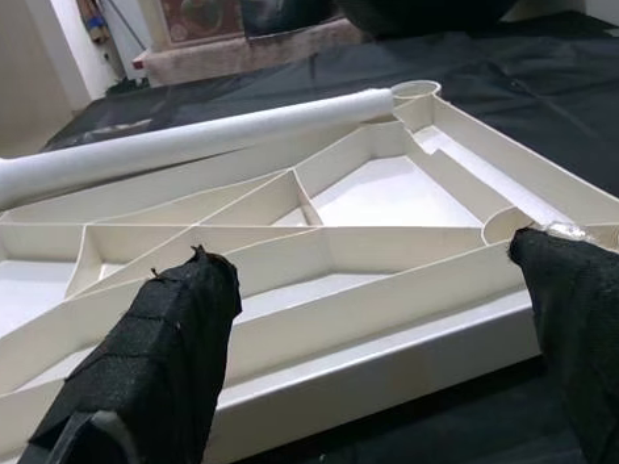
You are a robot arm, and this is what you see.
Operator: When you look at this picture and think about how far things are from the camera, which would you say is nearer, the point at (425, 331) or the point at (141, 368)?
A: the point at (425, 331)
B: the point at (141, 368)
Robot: B
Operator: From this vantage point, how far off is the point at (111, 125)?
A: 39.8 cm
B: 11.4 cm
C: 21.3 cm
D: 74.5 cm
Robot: D
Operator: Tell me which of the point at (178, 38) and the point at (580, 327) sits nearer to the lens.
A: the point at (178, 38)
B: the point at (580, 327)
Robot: B
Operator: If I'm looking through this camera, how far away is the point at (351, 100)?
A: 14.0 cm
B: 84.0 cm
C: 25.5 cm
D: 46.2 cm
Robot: D
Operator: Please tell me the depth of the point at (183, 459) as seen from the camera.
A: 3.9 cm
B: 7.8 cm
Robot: B
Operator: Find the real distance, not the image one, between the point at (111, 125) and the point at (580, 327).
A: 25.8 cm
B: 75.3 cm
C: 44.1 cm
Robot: B
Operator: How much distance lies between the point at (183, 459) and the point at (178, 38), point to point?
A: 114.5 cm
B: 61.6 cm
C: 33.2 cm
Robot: A
